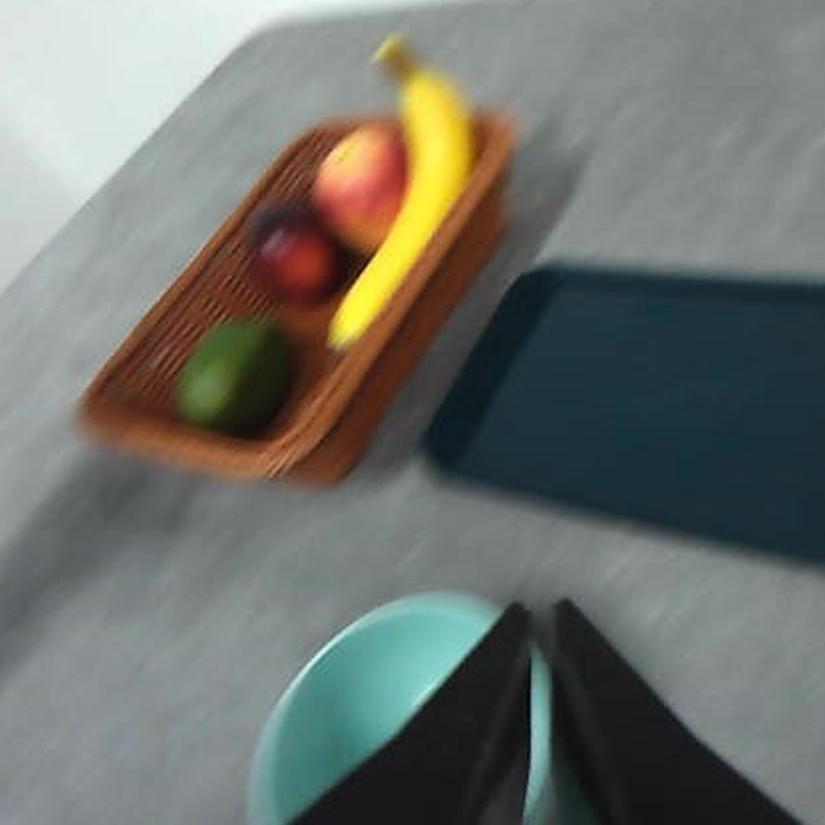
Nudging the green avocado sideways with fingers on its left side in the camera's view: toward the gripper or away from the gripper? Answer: toward the gripper
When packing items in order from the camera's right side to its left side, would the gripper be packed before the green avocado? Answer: yes
